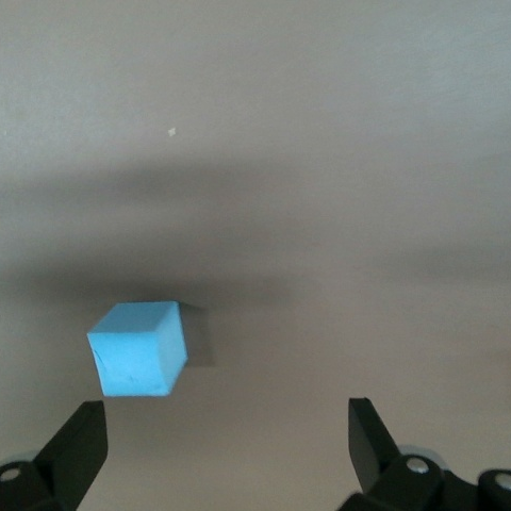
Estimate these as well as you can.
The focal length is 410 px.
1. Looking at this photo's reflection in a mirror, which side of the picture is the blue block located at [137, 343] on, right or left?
Right.
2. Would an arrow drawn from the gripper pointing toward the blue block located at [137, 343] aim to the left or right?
Left.
